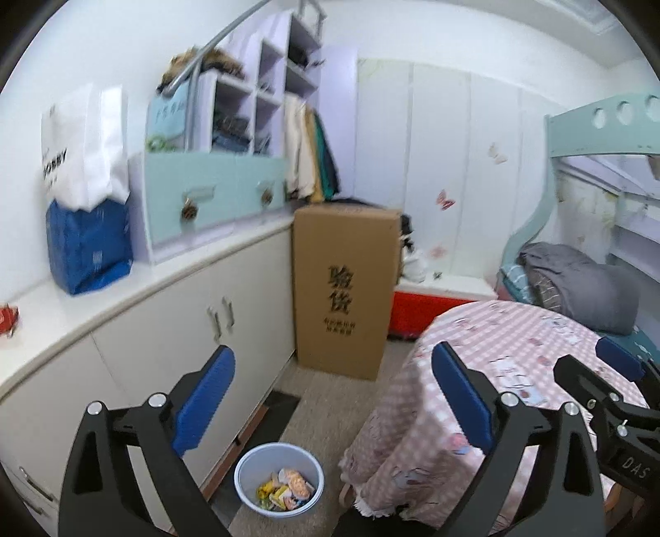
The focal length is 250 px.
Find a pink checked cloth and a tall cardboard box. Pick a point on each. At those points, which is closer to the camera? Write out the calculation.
Pink checked cloth: pixel (495, 343), depth ≈ 39.9 cm
Tall cardboard box: pixel (342, 289), depth ≈ 109.9 cm
Compare the depths: 39.9 < 109.9
Closer to the camera: pink checked cloth
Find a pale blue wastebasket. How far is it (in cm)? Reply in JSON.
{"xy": [248, 463], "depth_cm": 57.0}
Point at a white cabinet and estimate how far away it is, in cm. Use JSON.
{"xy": [165, 331], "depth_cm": 48.6}
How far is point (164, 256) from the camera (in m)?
0.58
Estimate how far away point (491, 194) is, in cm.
136.9
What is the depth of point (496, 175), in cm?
131.6
